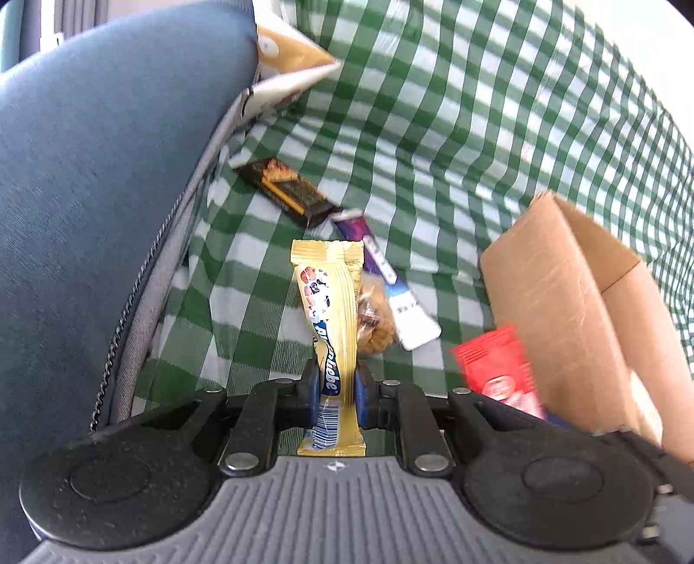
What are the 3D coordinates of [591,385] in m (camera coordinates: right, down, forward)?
(0.198, 0.075, 0.186)

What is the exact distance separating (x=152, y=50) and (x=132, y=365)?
8.76 inches

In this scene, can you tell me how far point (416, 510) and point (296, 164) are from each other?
0.372 metres

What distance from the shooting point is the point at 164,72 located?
0.543 feet

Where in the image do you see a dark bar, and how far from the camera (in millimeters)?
(286, 189), 310 millimeters

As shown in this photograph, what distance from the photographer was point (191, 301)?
20.5 centimetres

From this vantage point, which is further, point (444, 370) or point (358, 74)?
point (358, 74)

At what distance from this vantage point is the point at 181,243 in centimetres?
23.6

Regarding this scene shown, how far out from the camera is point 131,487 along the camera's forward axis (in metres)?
0.044

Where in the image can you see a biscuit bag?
(374, 316)

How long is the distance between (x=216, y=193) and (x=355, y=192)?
156 millimetres

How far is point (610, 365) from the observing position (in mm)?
172

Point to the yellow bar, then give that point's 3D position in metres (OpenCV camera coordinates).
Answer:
(332, 320), at (-0.003, 0.014, 0.143)

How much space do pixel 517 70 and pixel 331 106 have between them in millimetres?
324

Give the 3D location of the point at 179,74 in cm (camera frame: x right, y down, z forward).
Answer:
(-12.0, -16.2, 18.1)

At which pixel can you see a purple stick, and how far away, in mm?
[391,282], 290 mm

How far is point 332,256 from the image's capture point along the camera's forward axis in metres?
0.153

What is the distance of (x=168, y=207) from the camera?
0.710 feet

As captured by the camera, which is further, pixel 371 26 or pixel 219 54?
pixel 371 26

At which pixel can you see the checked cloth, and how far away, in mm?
(456, 130), 421 mm

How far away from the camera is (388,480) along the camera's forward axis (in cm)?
5.4

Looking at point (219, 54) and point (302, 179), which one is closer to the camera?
point (219, 54)
